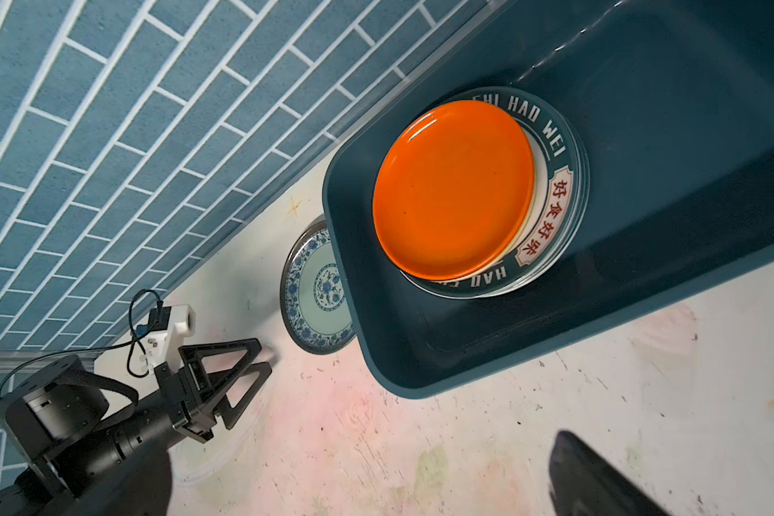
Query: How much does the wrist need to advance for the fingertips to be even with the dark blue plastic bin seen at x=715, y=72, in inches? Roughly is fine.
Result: roughly 10in
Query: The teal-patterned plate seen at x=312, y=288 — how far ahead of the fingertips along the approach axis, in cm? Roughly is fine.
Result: roughly 35cm
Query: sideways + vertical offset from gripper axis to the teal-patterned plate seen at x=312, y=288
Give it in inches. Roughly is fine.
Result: left 2in; down 8in
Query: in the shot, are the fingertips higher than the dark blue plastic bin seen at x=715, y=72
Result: no
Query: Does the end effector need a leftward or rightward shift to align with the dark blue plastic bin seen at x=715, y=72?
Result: right
